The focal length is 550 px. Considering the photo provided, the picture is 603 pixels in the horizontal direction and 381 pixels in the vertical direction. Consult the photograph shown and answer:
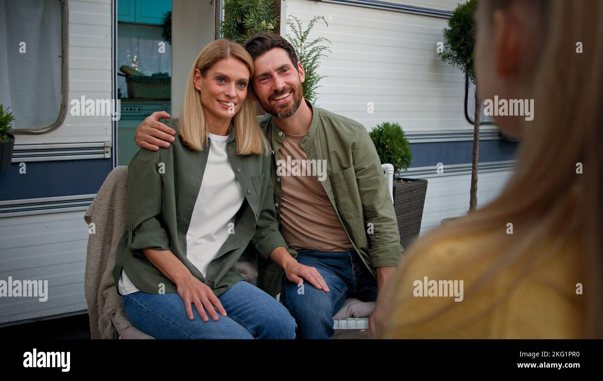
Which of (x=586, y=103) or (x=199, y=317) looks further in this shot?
(x=199, y=317)

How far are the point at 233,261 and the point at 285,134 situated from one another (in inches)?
27.9

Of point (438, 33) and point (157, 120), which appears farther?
point (438, 33)

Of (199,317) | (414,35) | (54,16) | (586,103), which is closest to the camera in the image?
(586,103)

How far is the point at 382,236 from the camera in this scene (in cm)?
252

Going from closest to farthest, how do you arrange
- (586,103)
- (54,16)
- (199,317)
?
(586,103), (199,317), (54,16)

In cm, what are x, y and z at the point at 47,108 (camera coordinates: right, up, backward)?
(-170, 55, -368)

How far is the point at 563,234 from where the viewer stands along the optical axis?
1.79 feet

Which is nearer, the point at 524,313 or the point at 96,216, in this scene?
the point at 524,313

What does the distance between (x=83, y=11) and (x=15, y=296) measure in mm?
1973

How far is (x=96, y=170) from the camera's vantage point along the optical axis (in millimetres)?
3906

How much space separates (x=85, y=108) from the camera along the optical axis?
149 inches

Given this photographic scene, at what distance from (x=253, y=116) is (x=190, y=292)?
2.76 ft

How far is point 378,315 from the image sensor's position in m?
2.07

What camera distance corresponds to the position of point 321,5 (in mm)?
4961

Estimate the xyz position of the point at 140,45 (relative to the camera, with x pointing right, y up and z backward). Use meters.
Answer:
(-2.32, 2.09, -7.91)

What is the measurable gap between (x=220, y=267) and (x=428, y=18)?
4520mm

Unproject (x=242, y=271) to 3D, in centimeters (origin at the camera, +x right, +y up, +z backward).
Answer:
(-27, -37, -248)

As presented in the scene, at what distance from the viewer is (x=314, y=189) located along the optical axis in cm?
259

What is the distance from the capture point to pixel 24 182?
361 cm

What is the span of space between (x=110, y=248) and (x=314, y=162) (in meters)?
0.97

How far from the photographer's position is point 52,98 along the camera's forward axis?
3688 mm

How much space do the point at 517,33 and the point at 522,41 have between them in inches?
0.4
